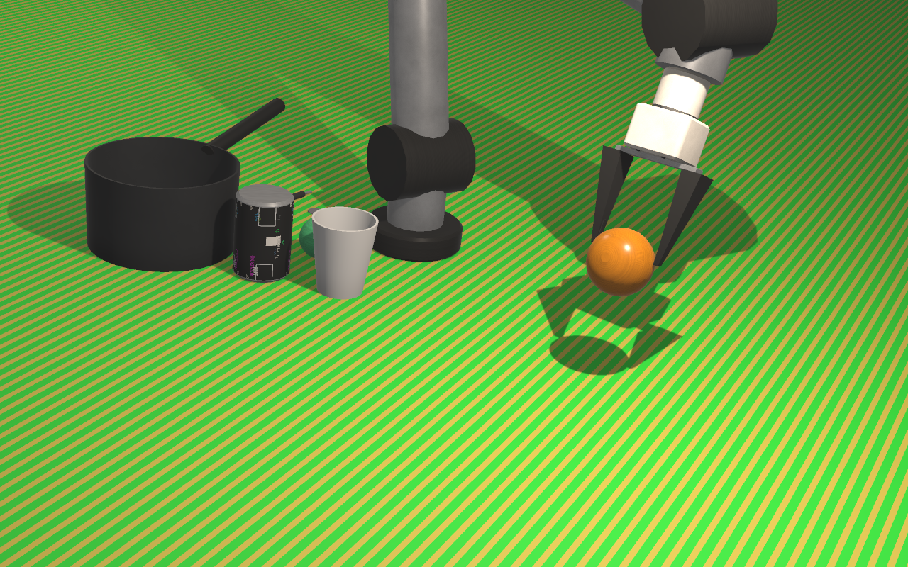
Question: What depth does the camera see the point at (x=96, y=160) at?
Answer: 6.1ft

Question: The pot seen at (x=166, y=213) to the can seen at (x=262, y=233), how far?
Answer: 0.4ft

Question: the depth at the cup seen at (x=342, y=249)?
Answer: 5.7ft

Question: what depth is the point at (x=257, y=283) at
Answer: 5.9ft

Question: Please report the distance between the lens and the can seen at (x=262, y=233).
Answer: 5.8ft

Question: How far is the point at (x=235, y=211) from me, looking through this camera?
Answer: 5.8ft

